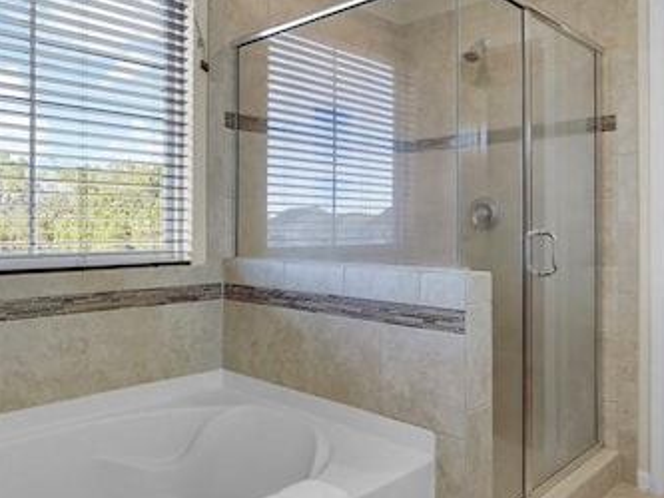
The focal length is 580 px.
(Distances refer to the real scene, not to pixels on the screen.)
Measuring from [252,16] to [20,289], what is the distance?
158 cm

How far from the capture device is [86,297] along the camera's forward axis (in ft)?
6.84

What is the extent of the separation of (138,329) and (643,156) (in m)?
2.28

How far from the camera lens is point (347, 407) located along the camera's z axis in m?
2.06

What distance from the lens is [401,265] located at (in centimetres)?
200

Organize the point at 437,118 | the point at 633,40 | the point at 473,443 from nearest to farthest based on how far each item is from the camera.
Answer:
the point at 473,443
the point at 437,118
the point at 633,40

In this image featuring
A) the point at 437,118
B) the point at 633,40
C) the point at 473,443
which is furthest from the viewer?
the point at 633,40

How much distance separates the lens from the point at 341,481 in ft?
5.40

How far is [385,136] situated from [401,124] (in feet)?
0.25

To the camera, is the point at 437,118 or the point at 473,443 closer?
the point at 473,443

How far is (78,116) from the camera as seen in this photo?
6.73ft

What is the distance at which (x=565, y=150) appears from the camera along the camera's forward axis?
2550 millimetres

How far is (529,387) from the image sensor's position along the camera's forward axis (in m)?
2.35

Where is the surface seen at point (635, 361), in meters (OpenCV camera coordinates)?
(1.33, 0.49, 2.72)

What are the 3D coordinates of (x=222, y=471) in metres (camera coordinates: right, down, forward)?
(-0.41, 0.80, 2.11)

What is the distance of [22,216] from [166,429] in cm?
93

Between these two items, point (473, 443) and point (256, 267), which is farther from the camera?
point (256, 267)

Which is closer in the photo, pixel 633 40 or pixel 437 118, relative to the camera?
pixel 437 118

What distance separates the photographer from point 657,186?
8.62ft

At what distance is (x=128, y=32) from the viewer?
220cm

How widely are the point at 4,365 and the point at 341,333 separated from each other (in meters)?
1.16

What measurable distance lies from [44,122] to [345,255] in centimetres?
119

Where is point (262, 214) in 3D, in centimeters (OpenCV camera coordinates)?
(-32, -16, 252)
